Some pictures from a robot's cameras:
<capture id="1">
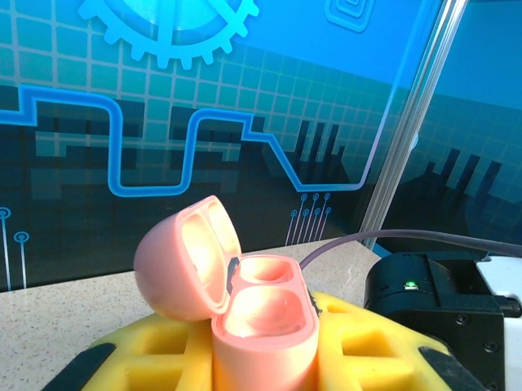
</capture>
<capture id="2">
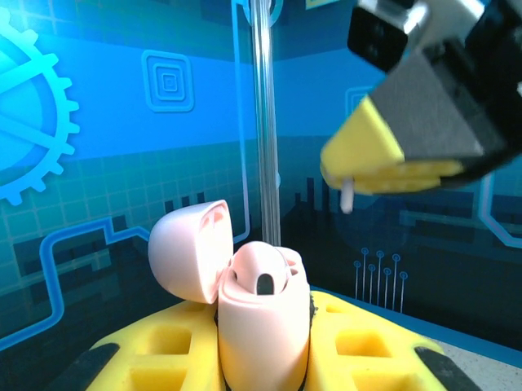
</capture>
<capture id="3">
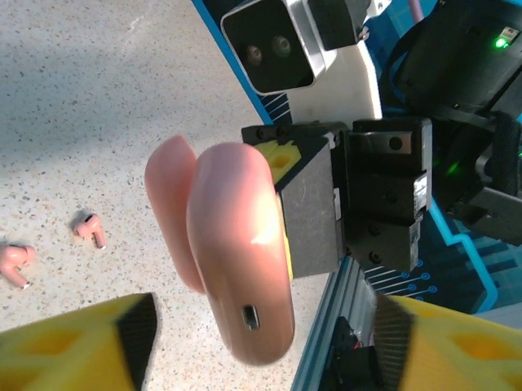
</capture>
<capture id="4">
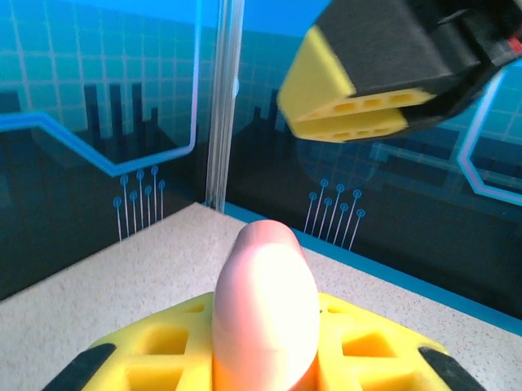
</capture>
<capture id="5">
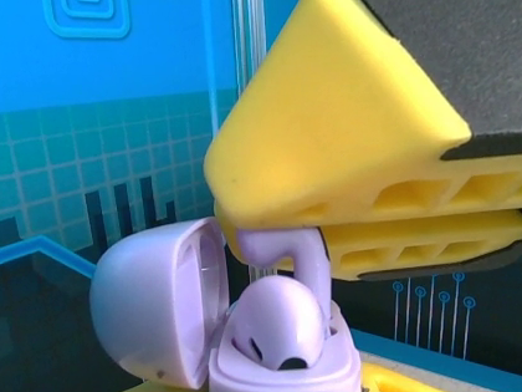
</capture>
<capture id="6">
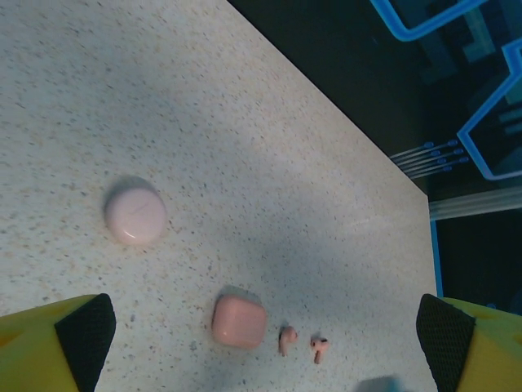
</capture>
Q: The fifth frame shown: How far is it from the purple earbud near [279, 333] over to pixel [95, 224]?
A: 59.7 centimeters or so.
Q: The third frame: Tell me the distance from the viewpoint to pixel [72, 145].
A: It's about 29.9 centimeters away.
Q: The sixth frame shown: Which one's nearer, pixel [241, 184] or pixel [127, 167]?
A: Looks like pixel [127, 167].
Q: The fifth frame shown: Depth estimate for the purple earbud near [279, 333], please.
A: 5.9 centimeters or so.
